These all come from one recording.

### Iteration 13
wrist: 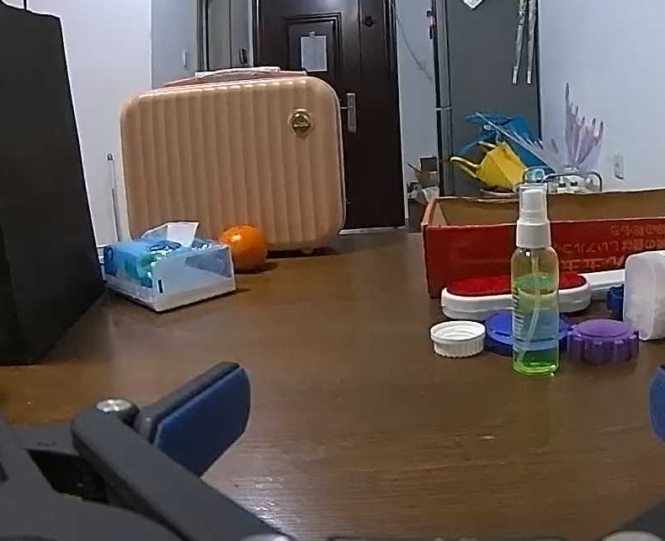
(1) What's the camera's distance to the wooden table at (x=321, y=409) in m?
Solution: 0.40
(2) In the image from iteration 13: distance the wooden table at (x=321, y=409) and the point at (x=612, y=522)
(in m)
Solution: 0.20

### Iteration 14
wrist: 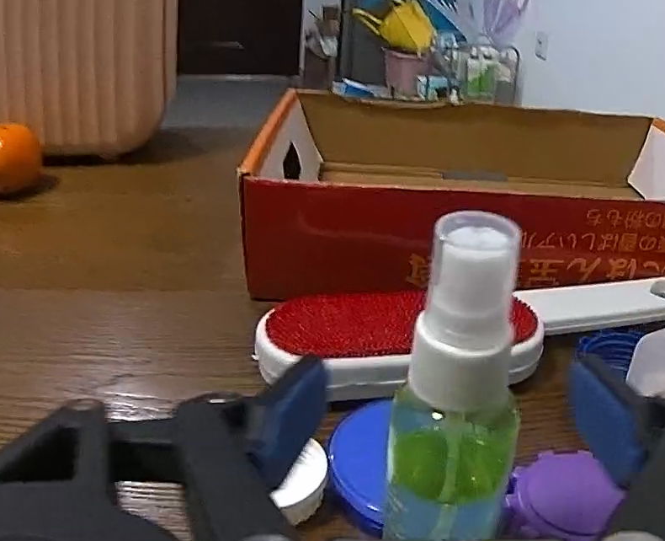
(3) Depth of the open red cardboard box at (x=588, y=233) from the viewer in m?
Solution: 0.32

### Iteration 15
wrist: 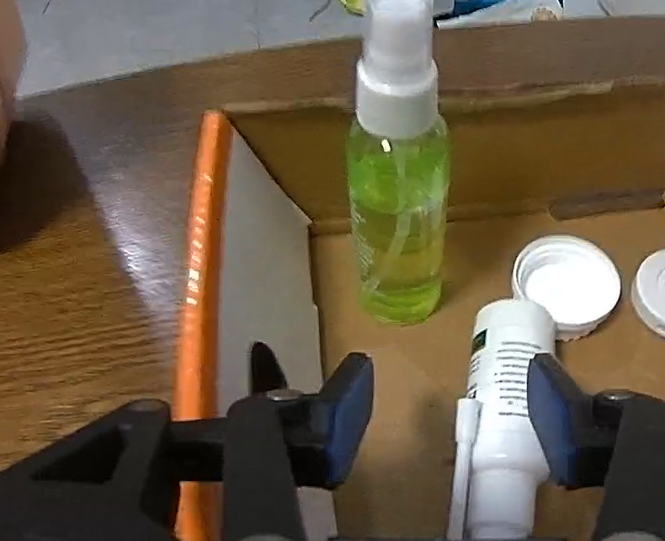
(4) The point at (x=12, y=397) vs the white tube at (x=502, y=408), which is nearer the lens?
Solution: white tube at (x=502, y=408)
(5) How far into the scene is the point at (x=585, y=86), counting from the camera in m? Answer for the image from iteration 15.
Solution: 0.22
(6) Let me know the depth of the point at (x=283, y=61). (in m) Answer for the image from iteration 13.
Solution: 5.02
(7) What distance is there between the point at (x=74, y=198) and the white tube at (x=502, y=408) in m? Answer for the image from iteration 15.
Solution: 0.23
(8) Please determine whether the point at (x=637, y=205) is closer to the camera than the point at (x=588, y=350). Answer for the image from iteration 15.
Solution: No
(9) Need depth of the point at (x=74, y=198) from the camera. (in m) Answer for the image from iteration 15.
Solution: 0.30
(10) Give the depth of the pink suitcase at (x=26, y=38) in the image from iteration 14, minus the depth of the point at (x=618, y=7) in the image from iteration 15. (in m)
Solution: -0.70
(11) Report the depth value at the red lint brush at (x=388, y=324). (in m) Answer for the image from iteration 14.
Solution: 0.28
